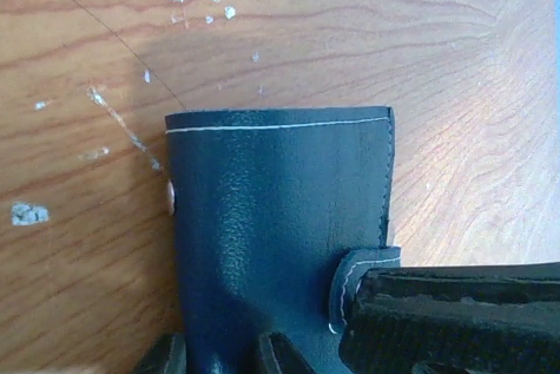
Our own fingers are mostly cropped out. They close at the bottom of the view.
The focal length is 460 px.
How much more must the gripper move forward for its fingers to be level with the leather seen at x=282, y=191? A rough figure will do.

Estimated 15mm.

Identify whether the end effector should move up or down in the wrist image to point at the leather seen at x=282, y=191.

The gripper should go up.

Is the leather seen at x=282, y=191 located on the left relative to the gripper in this image? (Y/N)

N.

